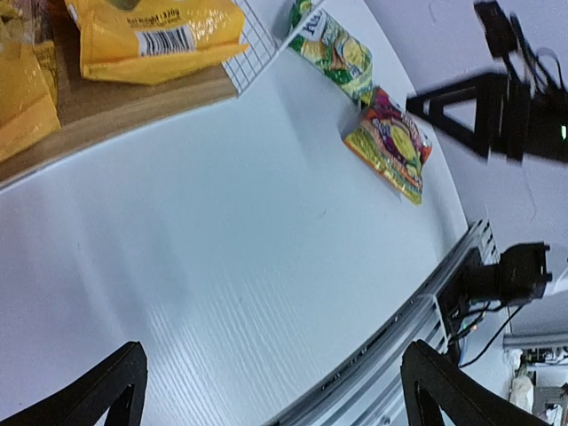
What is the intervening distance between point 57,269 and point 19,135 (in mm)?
91

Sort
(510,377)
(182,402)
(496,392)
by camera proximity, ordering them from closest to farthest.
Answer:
(182,402), (496,392), (510,377)

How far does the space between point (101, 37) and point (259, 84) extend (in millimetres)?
185

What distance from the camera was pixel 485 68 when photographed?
0.44 metres

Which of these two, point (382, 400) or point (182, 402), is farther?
point (382, 400)

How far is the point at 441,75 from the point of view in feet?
1.70

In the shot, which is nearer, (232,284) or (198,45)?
(198,45)

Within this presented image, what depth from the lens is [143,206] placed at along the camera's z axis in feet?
0.69

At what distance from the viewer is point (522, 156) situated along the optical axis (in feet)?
0.56

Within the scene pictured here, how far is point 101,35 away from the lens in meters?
0.14

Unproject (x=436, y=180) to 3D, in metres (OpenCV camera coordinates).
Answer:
(0.284, -0.049, 0.482)

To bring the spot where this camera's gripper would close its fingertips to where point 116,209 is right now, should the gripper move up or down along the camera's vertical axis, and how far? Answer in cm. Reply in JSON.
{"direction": "up", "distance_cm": 5.2}

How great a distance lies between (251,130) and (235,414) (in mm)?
253

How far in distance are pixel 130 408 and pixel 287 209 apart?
224 millimetres

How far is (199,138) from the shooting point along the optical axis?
24.9cm

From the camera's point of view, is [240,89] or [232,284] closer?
[232,284]

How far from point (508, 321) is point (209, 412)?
27.56 inches

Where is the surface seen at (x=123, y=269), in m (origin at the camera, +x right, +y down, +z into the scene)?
(-0.106, 0.043, 0.191)

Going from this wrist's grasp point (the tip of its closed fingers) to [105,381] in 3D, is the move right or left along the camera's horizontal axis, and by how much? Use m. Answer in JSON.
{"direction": "left", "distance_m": 0.047}

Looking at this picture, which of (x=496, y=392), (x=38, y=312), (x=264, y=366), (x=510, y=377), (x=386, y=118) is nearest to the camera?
(x=38, y=312)

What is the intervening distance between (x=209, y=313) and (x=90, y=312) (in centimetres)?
9.0

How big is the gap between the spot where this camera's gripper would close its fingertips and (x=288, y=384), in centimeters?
17.8

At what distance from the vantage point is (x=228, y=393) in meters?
0.21

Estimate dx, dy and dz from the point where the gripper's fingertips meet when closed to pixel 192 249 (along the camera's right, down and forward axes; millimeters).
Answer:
(-63, -21, 130)

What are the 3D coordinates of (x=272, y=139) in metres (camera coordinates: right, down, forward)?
(-0.002, -0.067, 0.294)

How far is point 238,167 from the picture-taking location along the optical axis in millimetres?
265

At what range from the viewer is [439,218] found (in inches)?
17.91
